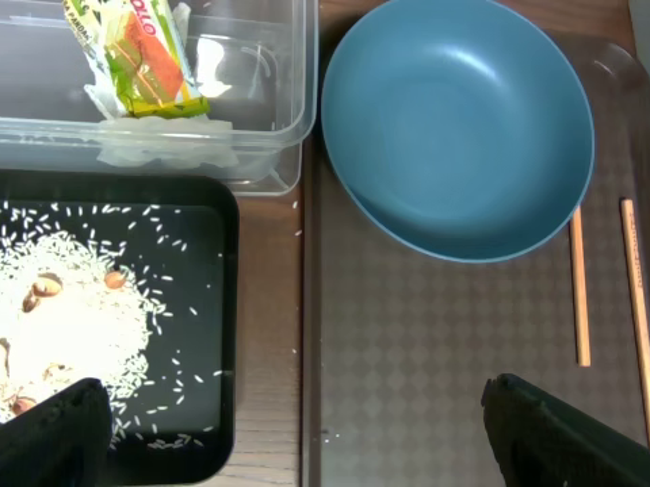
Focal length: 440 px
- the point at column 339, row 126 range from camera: 32.7 cm
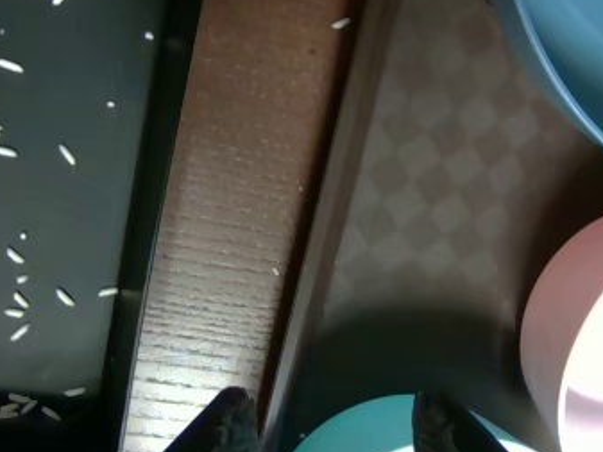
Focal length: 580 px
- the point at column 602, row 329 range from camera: 23.2 cm
